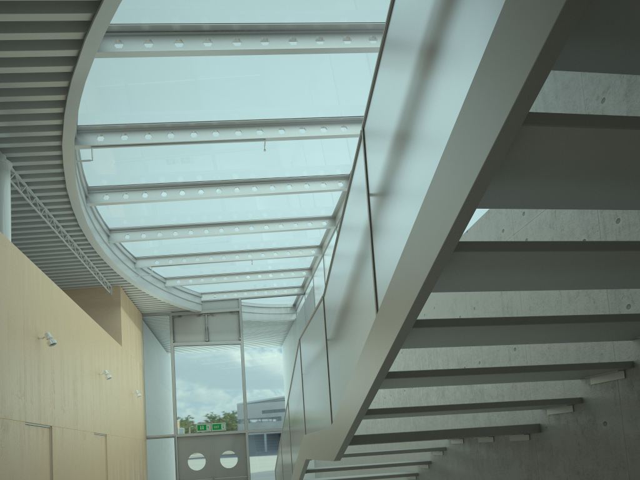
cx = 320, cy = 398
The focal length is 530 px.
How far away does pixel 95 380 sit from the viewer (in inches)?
380

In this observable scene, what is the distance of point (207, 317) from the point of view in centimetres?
1554

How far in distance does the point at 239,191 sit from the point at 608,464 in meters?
7.59

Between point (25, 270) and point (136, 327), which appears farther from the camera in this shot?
point (136, 327)

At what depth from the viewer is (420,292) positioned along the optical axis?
77.6 inches

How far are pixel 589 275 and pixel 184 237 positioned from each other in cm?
948

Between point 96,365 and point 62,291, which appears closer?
point 62,291

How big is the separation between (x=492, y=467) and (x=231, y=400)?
11.4m

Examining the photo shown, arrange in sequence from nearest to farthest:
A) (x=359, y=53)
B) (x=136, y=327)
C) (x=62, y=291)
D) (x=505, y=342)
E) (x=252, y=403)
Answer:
(x=505, y=342)
(x=359, y=53)
(x=62, y=291)
(x=136, y=327)
(x=252, y=403)

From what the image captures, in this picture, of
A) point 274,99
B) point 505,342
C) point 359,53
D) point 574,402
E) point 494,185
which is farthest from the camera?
point 274,99

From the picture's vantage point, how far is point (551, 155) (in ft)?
5.11

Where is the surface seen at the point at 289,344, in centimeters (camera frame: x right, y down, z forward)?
(-90, -161, 1580)

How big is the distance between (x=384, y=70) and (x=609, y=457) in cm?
252

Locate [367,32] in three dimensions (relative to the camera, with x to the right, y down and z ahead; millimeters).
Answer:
(528, -4040, 5859)

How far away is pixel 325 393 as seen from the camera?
13.7ft

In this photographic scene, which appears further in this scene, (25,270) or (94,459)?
(94,459)

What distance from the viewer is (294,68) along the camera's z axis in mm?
6315

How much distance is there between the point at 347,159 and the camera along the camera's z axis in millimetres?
8663

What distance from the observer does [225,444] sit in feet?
50.1

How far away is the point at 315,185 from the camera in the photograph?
9201mm

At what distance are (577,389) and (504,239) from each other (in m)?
1.51

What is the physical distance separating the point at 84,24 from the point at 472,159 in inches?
193

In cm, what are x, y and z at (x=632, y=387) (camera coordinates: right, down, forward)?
(179, -7, 305)
